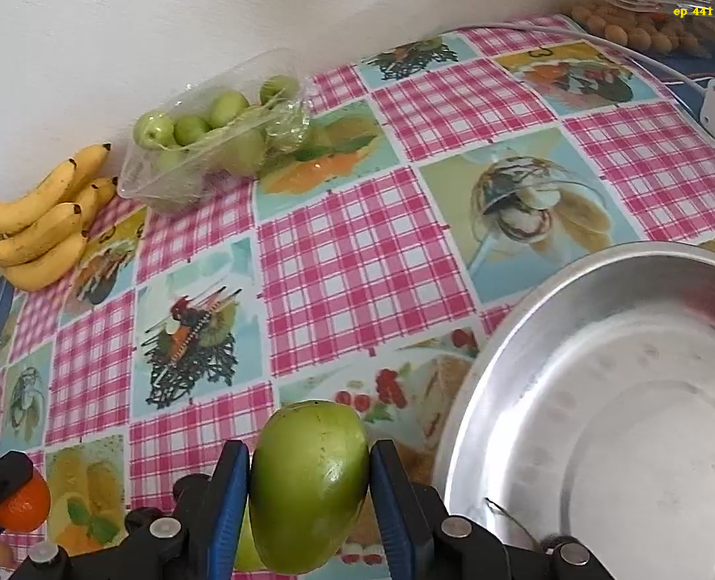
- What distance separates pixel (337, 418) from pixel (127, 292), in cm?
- around 29.0 centimetres
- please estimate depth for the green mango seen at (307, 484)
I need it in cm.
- around 9.8 centimetres
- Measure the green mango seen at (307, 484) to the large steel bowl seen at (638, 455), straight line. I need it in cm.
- around 16.3 centimetres
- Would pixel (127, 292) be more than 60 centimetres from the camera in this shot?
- no
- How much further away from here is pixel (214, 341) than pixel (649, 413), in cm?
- around 10.5 centimetres
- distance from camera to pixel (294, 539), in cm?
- around 9.7 centimetres
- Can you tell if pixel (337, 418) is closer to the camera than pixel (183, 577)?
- no
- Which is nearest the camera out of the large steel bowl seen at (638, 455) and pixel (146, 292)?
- the large steel bowl seen at (638, 455)
